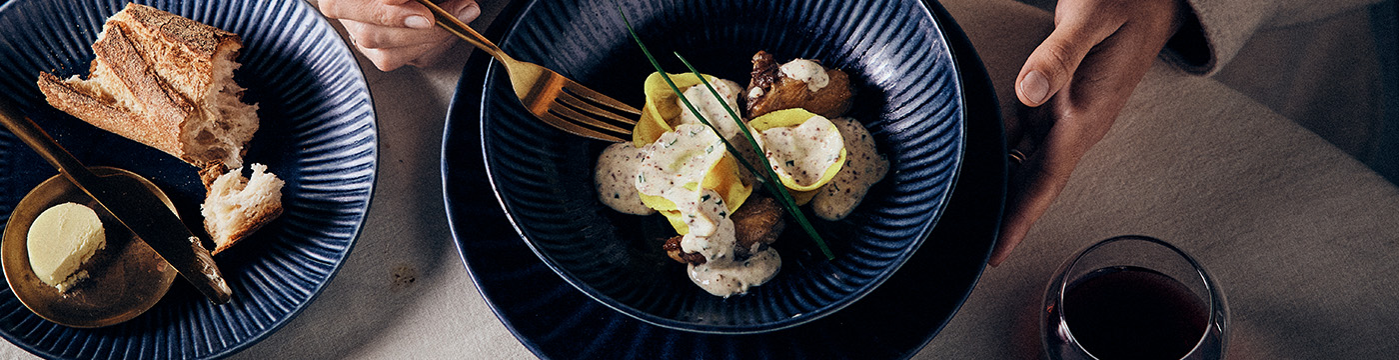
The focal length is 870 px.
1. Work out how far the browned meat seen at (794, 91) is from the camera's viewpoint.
approximately 43.1 cm
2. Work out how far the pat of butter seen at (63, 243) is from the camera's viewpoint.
approximately 44.7 cm
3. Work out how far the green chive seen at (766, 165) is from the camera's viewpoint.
approximately 39.6 cm
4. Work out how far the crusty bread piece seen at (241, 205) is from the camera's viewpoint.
approximately 43.2 cm
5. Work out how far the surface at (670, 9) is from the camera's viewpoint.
approximately 45.4 cm
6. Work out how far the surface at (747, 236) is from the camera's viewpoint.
approximately 42.0 cm
